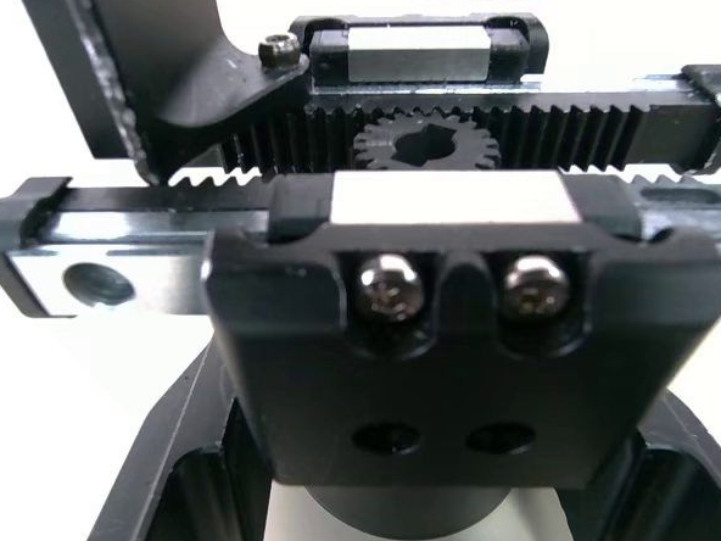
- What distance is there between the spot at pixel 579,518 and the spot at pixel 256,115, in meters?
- Around 0.074 meters.
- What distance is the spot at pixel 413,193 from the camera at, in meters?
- Around 0.046 meters.
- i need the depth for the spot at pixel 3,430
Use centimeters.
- Around 9.6 centimeters.
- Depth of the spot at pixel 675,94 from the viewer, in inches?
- Around 2.7 inches.
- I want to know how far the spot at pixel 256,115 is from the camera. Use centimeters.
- Around 6.1 centimeters.
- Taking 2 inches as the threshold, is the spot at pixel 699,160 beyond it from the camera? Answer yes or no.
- Yes.
